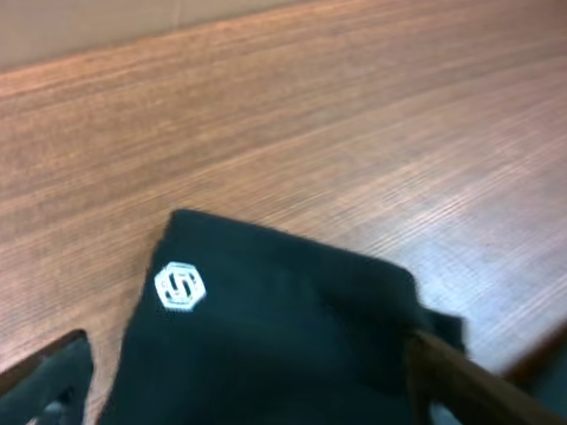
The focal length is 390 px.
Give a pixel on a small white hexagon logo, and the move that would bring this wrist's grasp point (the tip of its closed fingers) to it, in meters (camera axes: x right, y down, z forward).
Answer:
[182, 287], offset (-0.032, -0.004, 0.058)

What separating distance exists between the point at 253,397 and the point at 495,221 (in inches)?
6.56

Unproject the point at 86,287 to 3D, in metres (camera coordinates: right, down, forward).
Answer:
(-0.082, 0.031, 0.153)

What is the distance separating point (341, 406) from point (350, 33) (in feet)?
0.752

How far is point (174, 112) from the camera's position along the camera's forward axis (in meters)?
0.200

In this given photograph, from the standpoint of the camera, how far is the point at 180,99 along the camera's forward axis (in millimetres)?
205

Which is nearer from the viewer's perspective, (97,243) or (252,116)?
(97,243)

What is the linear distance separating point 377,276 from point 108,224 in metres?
0.122

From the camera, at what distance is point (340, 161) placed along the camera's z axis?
215mm

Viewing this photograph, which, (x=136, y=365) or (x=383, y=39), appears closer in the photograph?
(x=136, y=365)

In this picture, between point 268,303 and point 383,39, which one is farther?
point 383,39

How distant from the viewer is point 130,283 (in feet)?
0.518

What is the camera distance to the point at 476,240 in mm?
216

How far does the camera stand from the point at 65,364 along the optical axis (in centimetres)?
7.8

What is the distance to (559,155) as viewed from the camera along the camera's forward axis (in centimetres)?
26.4

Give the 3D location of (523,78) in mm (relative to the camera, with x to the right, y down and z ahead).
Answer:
(174, -97, 291)

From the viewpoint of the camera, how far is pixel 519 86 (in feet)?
0.936

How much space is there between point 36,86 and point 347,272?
0.590 ft
